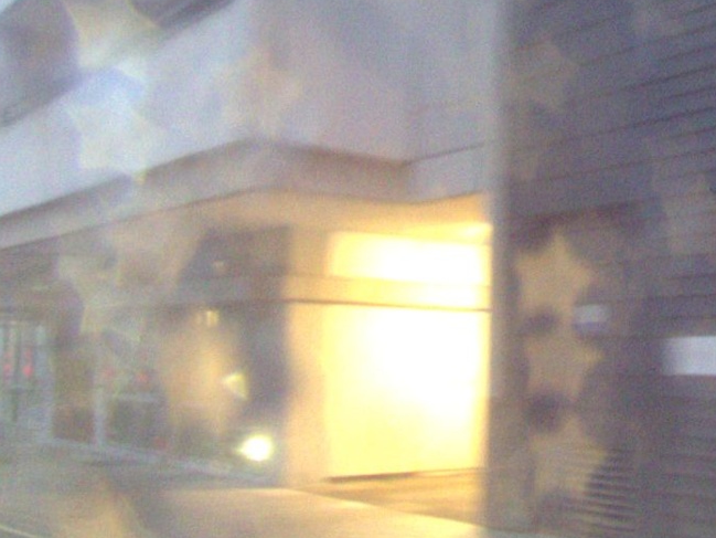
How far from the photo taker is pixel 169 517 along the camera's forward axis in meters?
11.9

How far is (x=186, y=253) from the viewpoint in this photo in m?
16.8

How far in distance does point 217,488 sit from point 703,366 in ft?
26.4

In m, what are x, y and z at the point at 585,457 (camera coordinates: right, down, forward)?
(1.87, 1.52, 8.97)

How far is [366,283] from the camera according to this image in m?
14.2

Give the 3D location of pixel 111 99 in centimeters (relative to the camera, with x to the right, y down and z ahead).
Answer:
(-275, -190, 1402)

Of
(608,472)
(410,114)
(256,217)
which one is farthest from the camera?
(256,217)

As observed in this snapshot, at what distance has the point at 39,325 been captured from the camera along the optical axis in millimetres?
22611

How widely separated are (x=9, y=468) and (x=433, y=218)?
926 centimetres

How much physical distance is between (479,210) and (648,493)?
4286 mm

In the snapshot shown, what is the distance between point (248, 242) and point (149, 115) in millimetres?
2698

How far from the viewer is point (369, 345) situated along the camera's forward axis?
559 inches

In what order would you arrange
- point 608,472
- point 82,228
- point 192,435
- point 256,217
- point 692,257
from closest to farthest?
1. point 692,257
2. point 608,472
3. point 256,217
4. point 82,228
5. point 192,435

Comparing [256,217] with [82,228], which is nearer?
[256,217]

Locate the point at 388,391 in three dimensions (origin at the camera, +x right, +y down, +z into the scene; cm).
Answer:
(41, 153, 1434)

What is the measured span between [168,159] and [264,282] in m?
2.38

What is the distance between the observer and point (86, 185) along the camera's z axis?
14.6 metres

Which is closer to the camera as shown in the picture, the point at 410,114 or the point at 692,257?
the point at 692,257

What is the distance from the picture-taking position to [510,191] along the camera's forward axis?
986cm

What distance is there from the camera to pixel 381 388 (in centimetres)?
1426

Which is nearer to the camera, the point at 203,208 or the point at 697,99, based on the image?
the point at 697,99

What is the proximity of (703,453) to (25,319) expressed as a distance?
17.1 m

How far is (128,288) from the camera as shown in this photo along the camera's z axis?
1941cm
